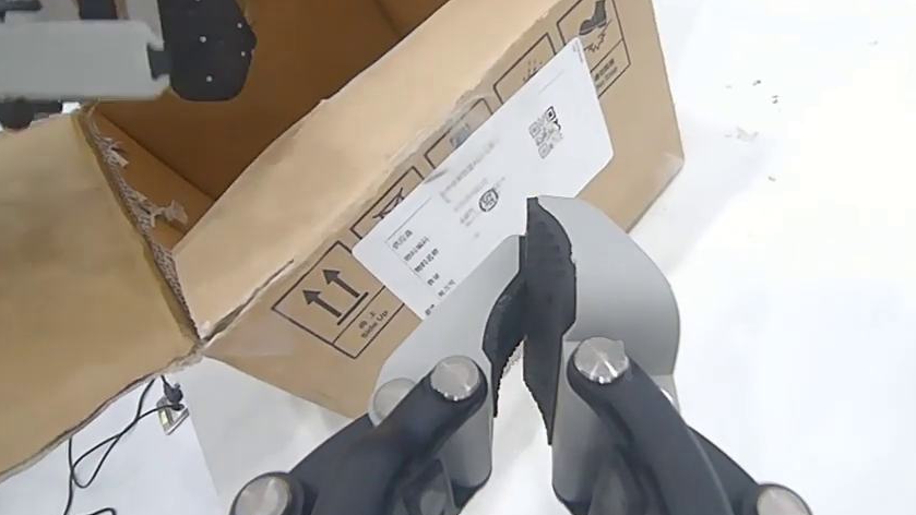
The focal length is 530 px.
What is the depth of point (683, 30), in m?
0.40
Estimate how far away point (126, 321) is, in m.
0.17
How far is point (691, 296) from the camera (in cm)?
28.7
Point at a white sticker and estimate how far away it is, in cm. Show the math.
Location: (548, 142)
Edge pixels: (391, 288), (597, 96)
Span in pixels = √((597 − 391)² + (288 − 96)²) = 282 px
Real span ≈ 12.5 cm
Distance = focal length × real span ÷ span in pixels = 530 × 12.5 ÷ 282 = 23.5 cm
